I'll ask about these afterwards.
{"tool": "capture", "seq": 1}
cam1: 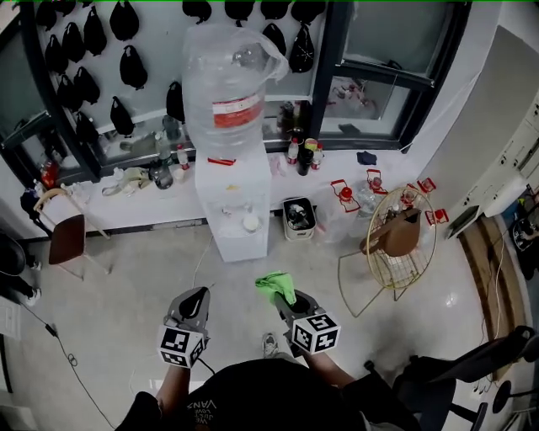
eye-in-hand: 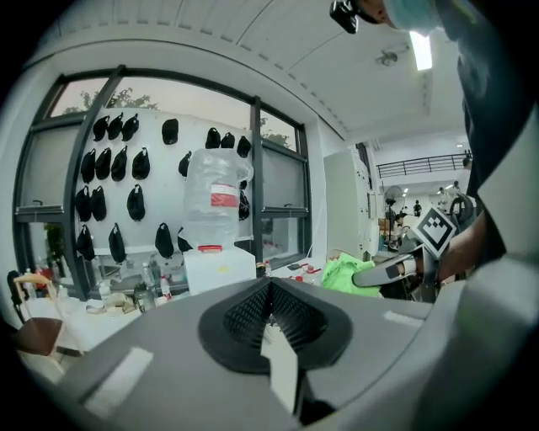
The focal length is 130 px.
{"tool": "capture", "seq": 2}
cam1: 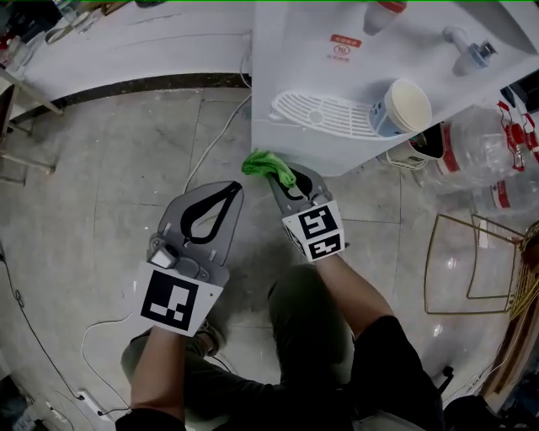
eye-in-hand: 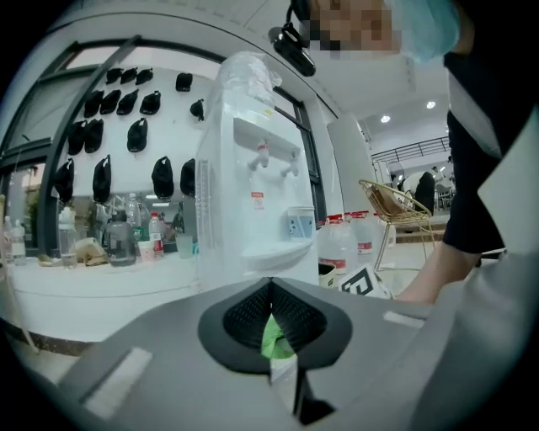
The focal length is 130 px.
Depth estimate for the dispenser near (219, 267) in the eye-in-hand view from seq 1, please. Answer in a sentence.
It's 45.4 cm away.
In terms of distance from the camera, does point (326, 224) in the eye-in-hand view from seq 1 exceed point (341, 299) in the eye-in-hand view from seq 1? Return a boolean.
true
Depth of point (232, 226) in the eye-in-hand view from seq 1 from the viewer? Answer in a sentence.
The depth is 55.3 cm.
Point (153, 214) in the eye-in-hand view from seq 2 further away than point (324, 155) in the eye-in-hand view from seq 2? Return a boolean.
false
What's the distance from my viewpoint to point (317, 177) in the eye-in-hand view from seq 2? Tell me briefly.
Looks like 171.6 cm.
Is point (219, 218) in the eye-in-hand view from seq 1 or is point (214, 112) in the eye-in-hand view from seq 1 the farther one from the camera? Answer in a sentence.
It's point (214, 112) in the eye-in-hand view from seq 1.
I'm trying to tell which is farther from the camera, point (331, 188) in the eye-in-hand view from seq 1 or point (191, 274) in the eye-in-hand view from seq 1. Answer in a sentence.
My answer is point (331, 188) in the eye-in-hand view from seq 1.
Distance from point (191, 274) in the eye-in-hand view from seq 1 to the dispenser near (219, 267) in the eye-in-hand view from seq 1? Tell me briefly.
Best guess: 10.7 cm.
